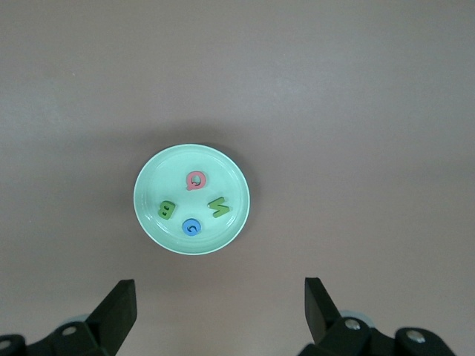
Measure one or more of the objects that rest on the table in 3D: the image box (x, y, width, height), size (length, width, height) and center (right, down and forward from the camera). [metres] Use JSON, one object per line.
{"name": "mint green plate", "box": [134, 144, 116, 111], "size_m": [0.193, 0.192, 0.022], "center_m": [-0.078, 0.039, 0.505]}

